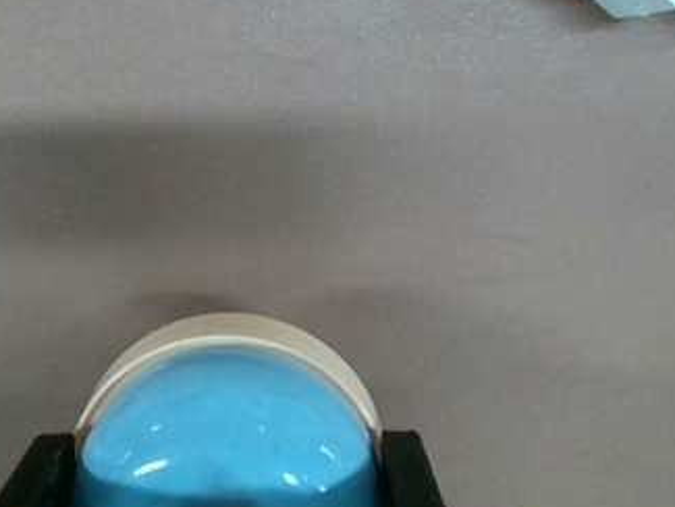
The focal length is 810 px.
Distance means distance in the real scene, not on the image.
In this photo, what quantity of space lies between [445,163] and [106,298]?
0.295ft

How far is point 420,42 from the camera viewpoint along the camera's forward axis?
7.50 inches

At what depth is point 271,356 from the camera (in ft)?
0.488

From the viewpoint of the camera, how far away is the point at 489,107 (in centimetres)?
19.6

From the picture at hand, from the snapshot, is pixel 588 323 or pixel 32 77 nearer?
pixel 32 77

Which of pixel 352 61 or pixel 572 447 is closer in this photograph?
pixel 352 61

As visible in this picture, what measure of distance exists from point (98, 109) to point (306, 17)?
0.178 ft

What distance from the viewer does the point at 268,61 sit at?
18.8 cm

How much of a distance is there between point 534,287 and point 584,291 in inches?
0.50

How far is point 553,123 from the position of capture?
0.649 ft

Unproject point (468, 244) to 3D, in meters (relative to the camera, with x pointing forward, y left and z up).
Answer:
(0.203, -0.032, 0.003)

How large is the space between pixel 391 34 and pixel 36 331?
0.114m

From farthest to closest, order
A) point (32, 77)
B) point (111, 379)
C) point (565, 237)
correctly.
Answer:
point (565, 237), point (32, 77), point (111, 379)

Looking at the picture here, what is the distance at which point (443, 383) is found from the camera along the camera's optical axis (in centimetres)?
21.0

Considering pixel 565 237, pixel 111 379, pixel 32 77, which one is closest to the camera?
pixel 111 379

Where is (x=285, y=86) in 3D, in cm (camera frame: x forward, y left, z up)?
(19.0, 1.3, 4.0)

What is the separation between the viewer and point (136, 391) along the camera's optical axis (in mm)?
143

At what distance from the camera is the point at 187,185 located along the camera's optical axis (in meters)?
0.194

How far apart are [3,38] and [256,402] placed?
0.357 feet

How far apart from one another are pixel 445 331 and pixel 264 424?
81 millimetres

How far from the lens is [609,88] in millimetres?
197

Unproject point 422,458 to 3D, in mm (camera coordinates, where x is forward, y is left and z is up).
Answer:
(148, -15, -36)
